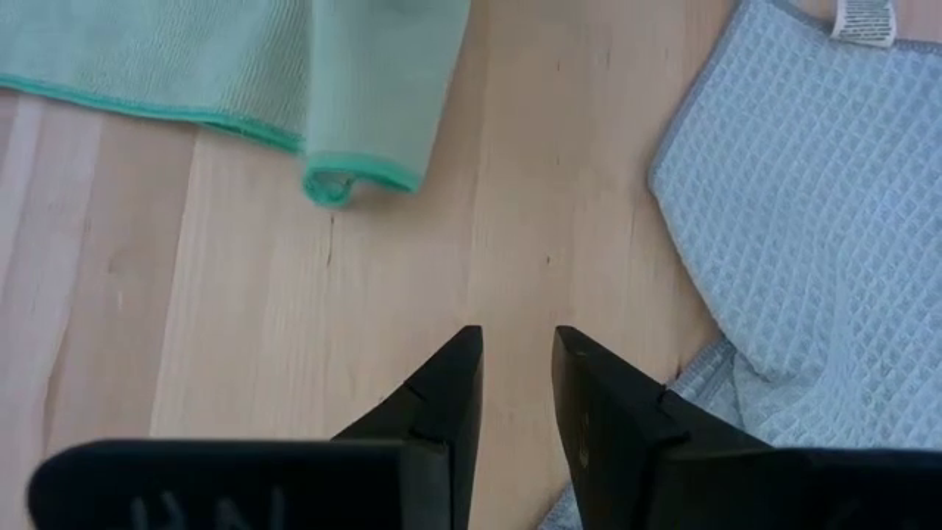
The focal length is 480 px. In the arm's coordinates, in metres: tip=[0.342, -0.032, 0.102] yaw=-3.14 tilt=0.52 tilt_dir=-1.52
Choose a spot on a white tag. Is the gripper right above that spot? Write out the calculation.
White tag: pixel (864, 24)
Spot straight below the gripper: (504, 351)
Error right in the picture ≈ 0.163 m
Error up in the picture ≈ 0.146 m
Picture right, in the arm's axes = (cos(yaw), sin(yaw)) = (cos(-3.14), sin(-3.14)) = (-1.000, -0.002)
Picture up, in the arm's axes = (-sin(yaw), cos(yaw)) = (0.002, -1.000)
Move = error right * picture right + error up * picture up = 0.163 * (-1.000, -0.002) + 0.146 * (0.002, -1.000) = (-0.163, -0.146) m
Target = tip + move = (0.342, -0.032) + (-0.163, -0.146) = (0.179, -0.178) m
Distance to move = sqrt((-0.163)^2 + (-0.146)^2) = 0.219 m
Lined up (within 0.02 m)? 0.219 >= 0.02, so no
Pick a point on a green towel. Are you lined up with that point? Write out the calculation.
Green towel: pixel (315, 75)
Spot straight below the gripper: (504, 351)
Error right in the picture ≈ -0.081 m
Error up in the picture ≈ 0.116 m
Picture right, in the arm's axes = (cos(yaw), sin(yaw)) = (cos(-3.14), sin(-3.14)) = (-1.000, -0.002)
Picture up, in the arm's axes = (-sin(yaw), cos(yaw)) = (0.002, -1.000)
Move = error right * picture right + error up * picture up = -0.081 * (-1.000, -0.002) + 0.116 * (0.002, -1.000) = (0.081, -0.116) m
Target = tip + move = (0.342, -0.032) + (0.081, -0.116) = (0.423, -0.148) m
Distance to move = sqrt(0.081^2 + (-0.116)^2) = 0.141 m
Lined up (within 0.02 m)? 0.141 >= 0.02, so no
